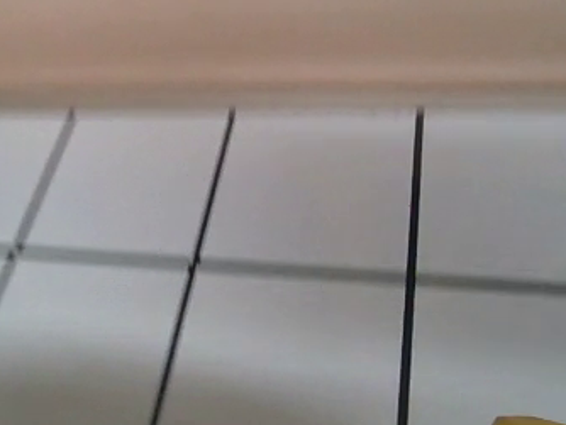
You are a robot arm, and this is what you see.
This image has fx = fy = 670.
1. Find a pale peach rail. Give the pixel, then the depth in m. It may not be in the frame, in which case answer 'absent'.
(x=216, y=2), 0.36 m
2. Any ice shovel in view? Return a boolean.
false
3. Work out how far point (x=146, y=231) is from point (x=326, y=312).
0.10 m
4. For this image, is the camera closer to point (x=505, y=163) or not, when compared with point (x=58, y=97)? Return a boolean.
true
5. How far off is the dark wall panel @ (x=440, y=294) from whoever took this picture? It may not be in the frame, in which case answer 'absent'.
absent
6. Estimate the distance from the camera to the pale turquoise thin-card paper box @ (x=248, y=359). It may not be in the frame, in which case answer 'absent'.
absent
